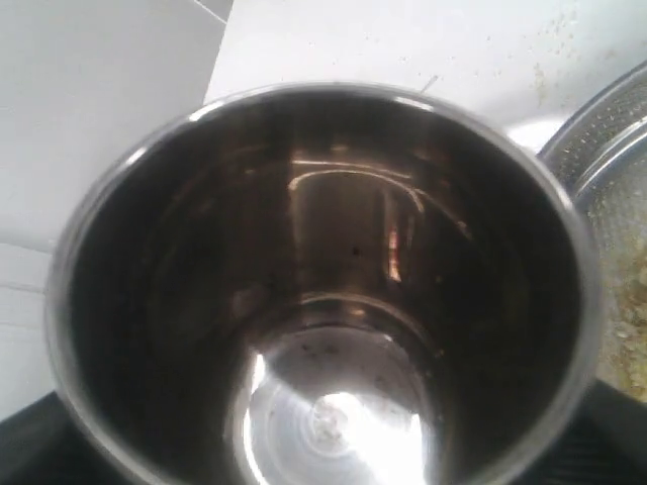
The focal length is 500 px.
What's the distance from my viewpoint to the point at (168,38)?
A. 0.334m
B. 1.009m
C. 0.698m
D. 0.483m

C.

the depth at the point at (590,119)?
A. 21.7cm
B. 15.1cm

A.

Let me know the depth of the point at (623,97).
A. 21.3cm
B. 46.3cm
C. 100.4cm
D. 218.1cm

A.

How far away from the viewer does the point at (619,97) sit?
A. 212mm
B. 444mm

A.

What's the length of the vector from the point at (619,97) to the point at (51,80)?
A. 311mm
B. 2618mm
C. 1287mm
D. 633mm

D.

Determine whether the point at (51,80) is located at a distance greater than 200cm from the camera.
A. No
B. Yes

A.

